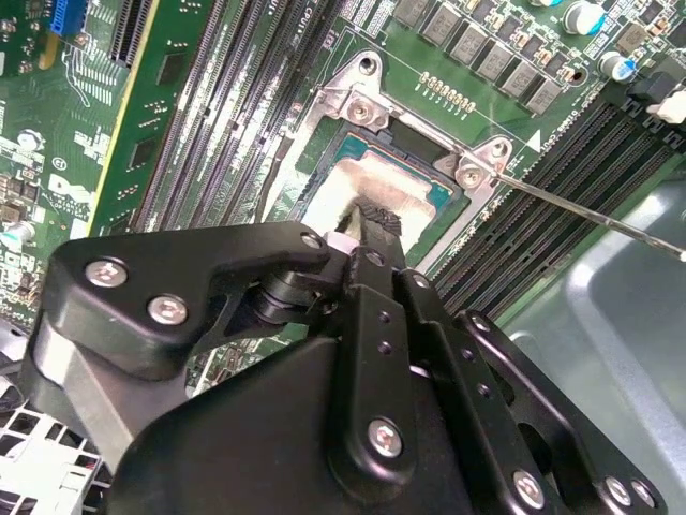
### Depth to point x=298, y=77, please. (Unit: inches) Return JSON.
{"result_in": 5.5}

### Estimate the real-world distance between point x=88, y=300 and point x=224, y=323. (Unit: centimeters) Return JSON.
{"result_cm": 3.8}

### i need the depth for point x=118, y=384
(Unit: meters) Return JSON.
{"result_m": 0.063}

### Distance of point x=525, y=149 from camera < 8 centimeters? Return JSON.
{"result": false}

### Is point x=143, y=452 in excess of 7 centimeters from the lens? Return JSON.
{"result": false}

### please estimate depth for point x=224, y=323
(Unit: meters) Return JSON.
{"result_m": 0.098}

